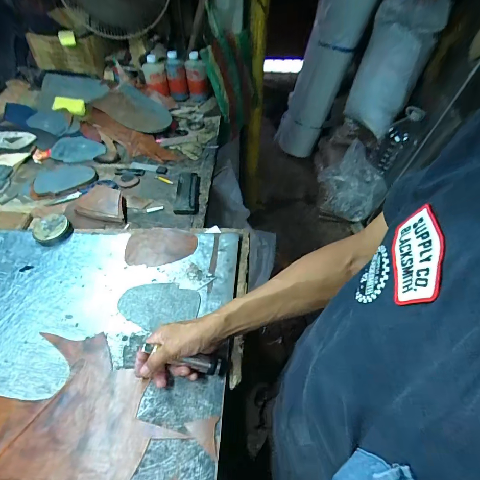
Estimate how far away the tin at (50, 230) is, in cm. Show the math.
Edges: (32, 230), (73, 230)
Real size: about 9.2 cm
Apparent size = 73 - 32 = 41 px
Focal length: about 300 px
Distance from the camera = focal length * real size / apparent size = 300 * 9.2 / 41 = 67.3 cm
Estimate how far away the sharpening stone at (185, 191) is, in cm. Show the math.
Edges: (187, 172), (185, 214)
Real size: about 11.2 cm
Apparent size = sqrt((187 - 185)^2 + (214 - 172)^2) = 42 px
Distance from the camera = focal length * real size / apparent size = 300 * 11.2 / 42 = 80.0 cm
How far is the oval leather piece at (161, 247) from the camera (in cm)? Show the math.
Edges: (125, 247), (196, 247)
Real size: about 15.2 cm
Apparent size = 196 - 125 = 71 px
Distance from the camera = focal length * real size / apparent size = 300 * 15.2 / 71 = 64.2 cm
